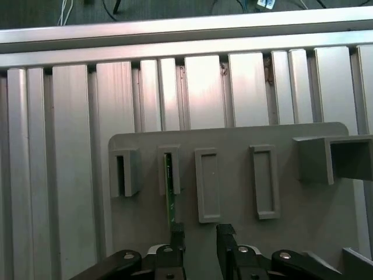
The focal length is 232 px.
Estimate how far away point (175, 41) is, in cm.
20.9
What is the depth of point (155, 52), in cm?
20.6
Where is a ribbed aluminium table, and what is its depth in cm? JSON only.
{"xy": [58, 146], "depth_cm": 20.1}
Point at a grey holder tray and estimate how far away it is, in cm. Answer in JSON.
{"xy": [291, 204], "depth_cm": 19.1}
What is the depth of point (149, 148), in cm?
19.2
